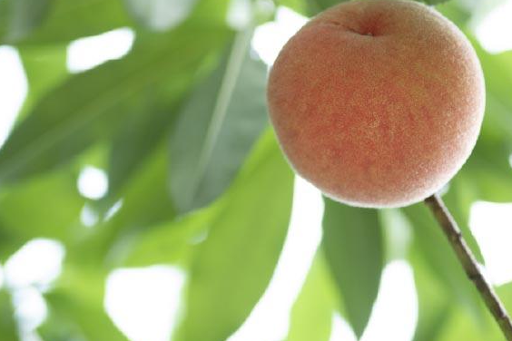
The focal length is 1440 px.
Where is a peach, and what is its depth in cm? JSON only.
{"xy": [378, 101], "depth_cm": 46.1}
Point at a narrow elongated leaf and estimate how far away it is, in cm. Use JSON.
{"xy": [217, 127], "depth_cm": 61.2}
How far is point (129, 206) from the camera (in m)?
0.711
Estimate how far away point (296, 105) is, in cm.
47.0
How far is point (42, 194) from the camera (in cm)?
73.5
